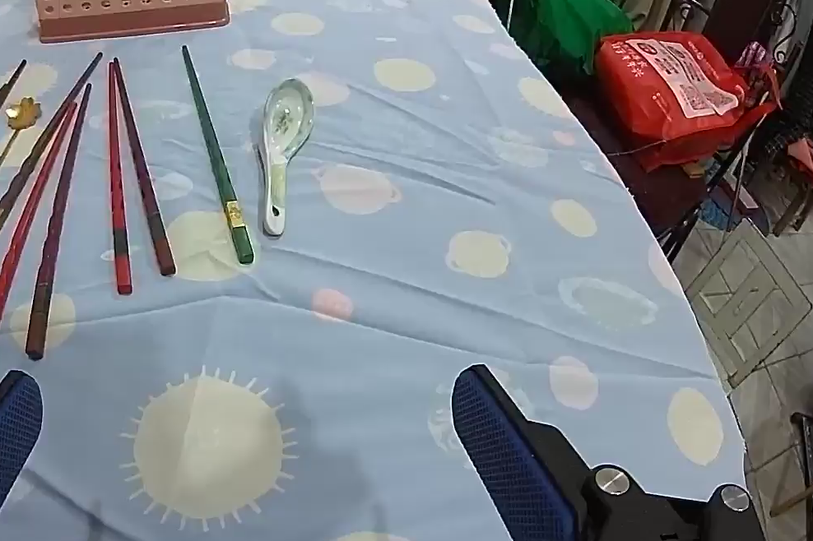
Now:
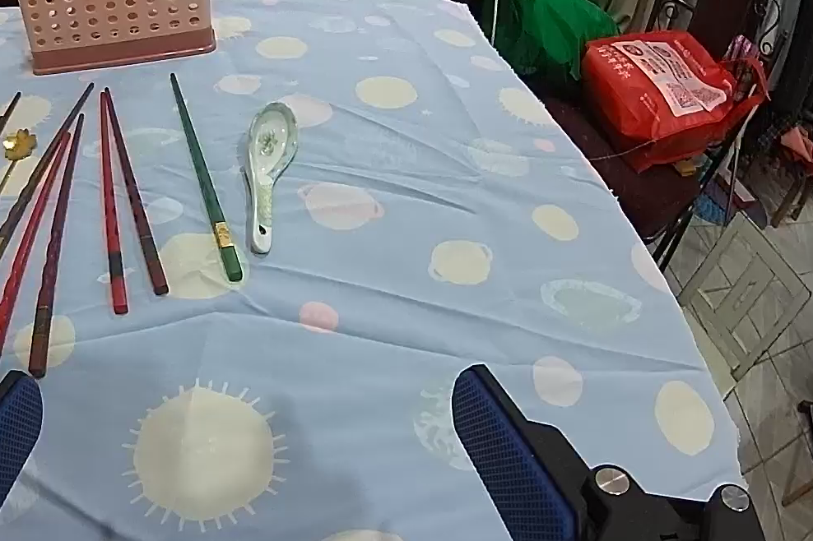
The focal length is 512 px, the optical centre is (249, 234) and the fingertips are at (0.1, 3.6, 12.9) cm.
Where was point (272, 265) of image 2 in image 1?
[285, 249]
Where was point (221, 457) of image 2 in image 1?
[226, 451]
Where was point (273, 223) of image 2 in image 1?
[286, 204]
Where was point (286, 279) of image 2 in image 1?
[299, 264]
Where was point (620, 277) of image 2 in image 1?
[636, 278]
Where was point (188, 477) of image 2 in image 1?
[191, 471]
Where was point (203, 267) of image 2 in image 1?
[212, 248]
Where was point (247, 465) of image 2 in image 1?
[253, 460]
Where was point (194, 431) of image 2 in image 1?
[198, 422]
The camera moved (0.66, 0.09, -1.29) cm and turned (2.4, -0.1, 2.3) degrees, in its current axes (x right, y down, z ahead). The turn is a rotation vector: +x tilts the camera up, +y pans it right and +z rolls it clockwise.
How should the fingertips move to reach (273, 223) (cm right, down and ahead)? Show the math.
Same point in image 1: (286, 204)
Lens distortion: small
Corrected for the turn = (286, 204) rotated by (-2.4, 0.1, -2.3) degrees = (286, 224)
Shift in x = 286 − 273 = 13 px
Pixels from centre = 286 − 249 = 37 px
Depth = (focal length × move right − pixels from centre × move ahead) ÷ shift = (512 × 0.66 − 37 × (-1.29)) ÷ 13 = (337.92 − (-47.73)) ÷ 13 = 385.65 ÷ 13 = 29.7 cm
Right of the camera = (x − centre x) × depth ÷ focal length = (273 − 249) × 29.7 ÷ 512 = 1.4 cm
Down from the camera = (y − centre y) × depth ÷ focal length = (223 − 234) × 29.7 ÷ 512 = -0.6 cm
Offset = (right, down, depth) − fingertips = (1.4, -0.6, 29.7) − (0.1, 3.6, 12.9) = (1.3, -4.2, 16.8) cm
Between the fingers? no
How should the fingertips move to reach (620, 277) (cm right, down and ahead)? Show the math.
Same point in image 1: (636, 278)
Lens distortion: too large to triangulate
Depth ≈ 26.0 cm
Right of the camera ≈ 23.6 cm
Down from the camera ≈ 2.7 cm
Offset = (right, down, depth) − fingertips = (23.6, 2.7, 26.0) − (0.1, 3.6, 12.9) = (23.5, -0.9, 13.1) cm
Between the fingers? no
